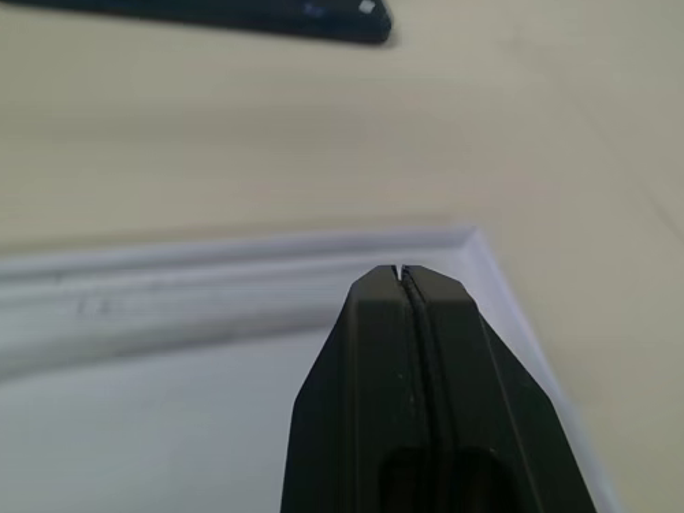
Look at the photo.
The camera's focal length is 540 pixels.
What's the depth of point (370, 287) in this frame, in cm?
Approximately 8.2 centimeters.
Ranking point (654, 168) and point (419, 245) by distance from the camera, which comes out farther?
Point (654, 168).
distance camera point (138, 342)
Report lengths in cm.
Approximately 12.0 centimeters.
